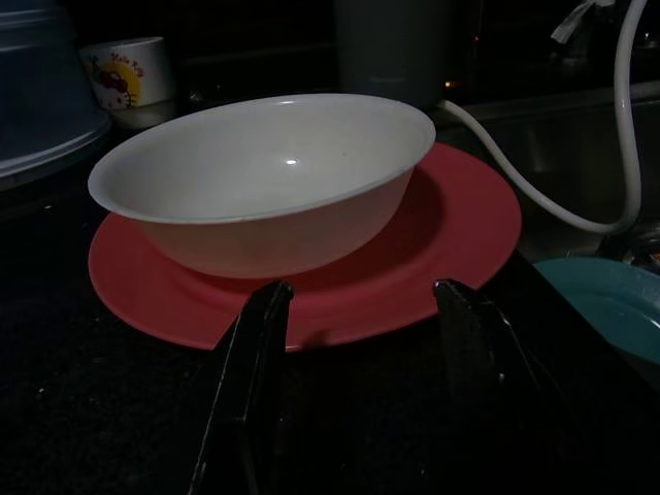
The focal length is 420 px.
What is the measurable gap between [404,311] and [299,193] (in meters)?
0.12

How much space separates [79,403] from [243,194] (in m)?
0.14

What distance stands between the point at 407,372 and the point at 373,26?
327 mm

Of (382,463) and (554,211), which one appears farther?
(554,211)

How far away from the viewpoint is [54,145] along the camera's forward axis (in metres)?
0.36

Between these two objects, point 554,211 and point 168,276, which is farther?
point 554,211

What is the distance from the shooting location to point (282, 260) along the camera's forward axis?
0.536ft

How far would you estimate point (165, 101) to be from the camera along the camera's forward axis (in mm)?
449

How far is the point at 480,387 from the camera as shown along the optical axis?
3.13 inches

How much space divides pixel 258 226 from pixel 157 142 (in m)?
0.13

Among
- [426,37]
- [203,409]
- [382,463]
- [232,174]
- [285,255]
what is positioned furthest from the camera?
[426,37]

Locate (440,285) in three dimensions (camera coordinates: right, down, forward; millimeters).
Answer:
(27, 11, 106)

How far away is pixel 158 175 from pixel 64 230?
0.09 meters

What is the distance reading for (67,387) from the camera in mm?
157

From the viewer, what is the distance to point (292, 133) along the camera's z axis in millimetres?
260

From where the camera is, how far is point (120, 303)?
16.6cm

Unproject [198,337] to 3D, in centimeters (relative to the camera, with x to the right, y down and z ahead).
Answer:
(-4.7, 3.3, 14.8)

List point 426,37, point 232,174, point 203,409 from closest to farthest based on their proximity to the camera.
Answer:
1. point 203,409
2. point 232,174
3. point 426,37

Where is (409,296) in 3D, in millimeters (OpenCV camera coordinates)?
(29, 20, 161)

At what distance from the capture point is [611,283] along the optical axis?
39.9 cm

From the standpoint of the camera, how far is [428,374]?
14.8cm

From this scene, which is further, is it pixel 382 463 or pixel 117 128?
pixel 117 128

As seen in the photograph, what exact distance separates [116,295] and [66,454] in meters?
0.06
